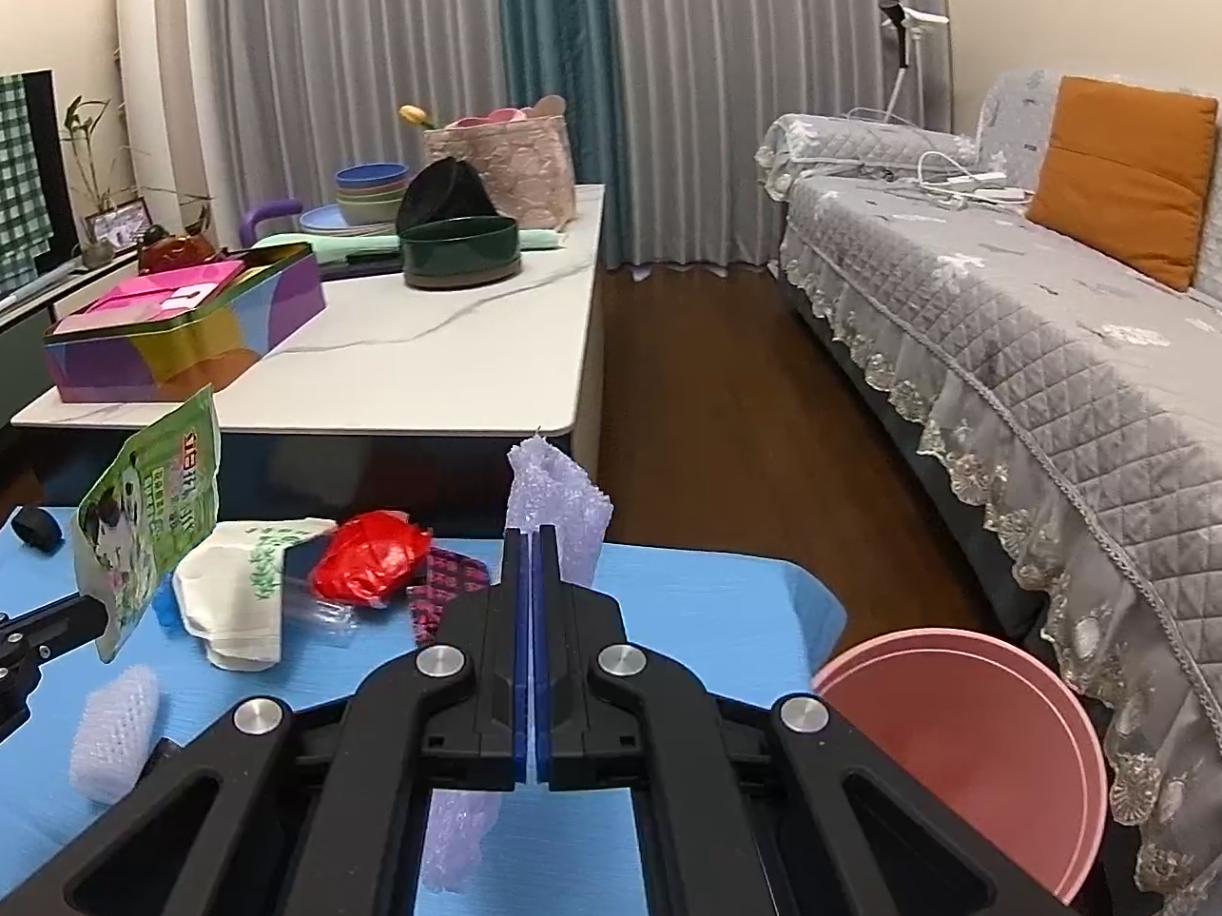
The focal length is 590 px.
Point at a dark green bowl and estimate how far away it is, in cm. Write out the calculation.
Position in the image: (472, 251)
Endpoints: (403, 257), (519, 248)
Apparent span = sqrt((519 - 403)^2 + (257 - 248)^2) = 116 px
Actual span: about 13.4 cm
Distance from the camera = focal length * actual span / apparent span = 590 * 13.4 / 116 = 68.2 cm
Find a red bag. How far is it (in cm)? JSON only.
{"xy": [372, 555], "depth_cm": 36.2}
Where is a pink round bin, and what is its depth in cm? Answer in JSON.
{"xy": [963, 711], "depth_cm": 30.6}
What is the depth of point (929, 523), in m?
0.783
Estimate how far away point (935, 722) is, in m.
0.325
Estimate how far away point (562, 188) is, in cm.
86.3
